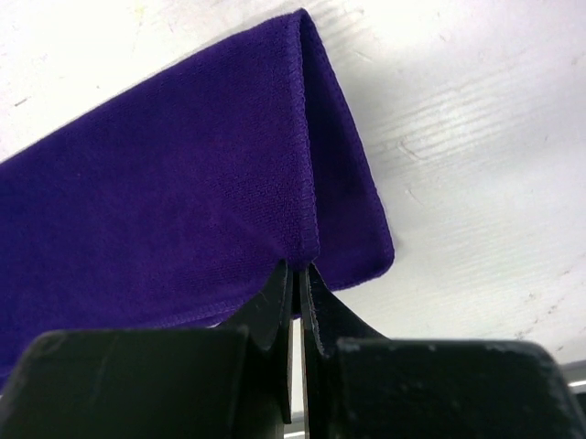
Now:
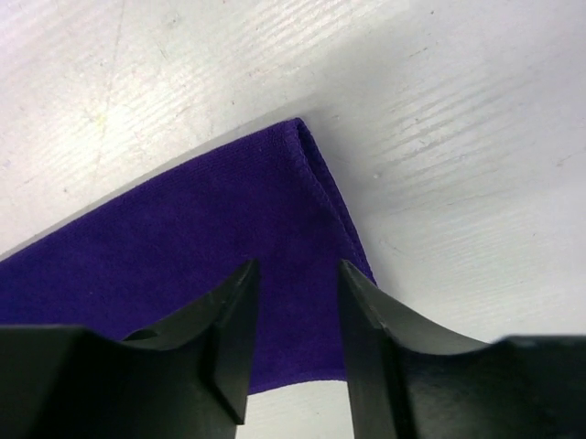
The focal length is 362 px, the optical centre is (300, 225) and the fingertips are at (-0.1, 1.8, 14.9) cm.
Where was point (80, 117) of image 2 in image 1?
[121, 8]
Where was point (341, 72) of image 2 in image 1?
out of view
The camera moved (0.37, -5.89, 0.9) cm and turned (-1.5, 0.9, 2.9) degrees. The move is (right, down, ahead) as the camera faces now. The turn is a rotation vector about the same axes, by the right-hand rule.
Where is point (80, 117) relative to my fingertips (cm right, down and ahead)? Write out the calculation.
Match in image 1: (121, 8)
Lens distortion: small
Corrected for the turn = (121, 8) rotated by (1.5, -0.9, -2.9) degrees = (100, 3)
Shift in y = 3 - 117 = -114 px
Pixels from centre = 3 - 225 = -222 px
Depth = (focal length * move down - pixels from centre * move ahead) / shift = (362 * (-5.89) - (-222) * 0.9) / (-114) = (-2132.18 - (-199.8)) / (-114) = -1932.38 / (-114) = 17.0 cm
Right of the camera: about -10.6 cm
Down from the camera: about -5.1 cm
Offset = (right, down, depth) - fingertips = (-10.6, -5.1, 17.0) - (-0.1, 1.8, 14.9) = (-10.5, -6.9, 2.1) cm
Between the fingers? no
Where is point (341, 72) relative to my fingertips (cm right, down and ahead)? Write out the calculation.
Match in image 1: out of view, so can't triangulate
Depth: about 14.5 cm
Right of the camera = (x - centre x) * depth / focal length = (341 - 300) * 14.5 / 362 = 1.6 cm
Down from the camera = (y - centre y) * depth / focal length = (72 - 225) * 14.5 / 362 = -6.1 cm
Offset = (right, down, depth) - fingertips = (1.6, -6.1, 14.5) - (-0.1, 1.8, 14.9) = (1.7, -7.9, -0.4) cm
Between the fingers? no
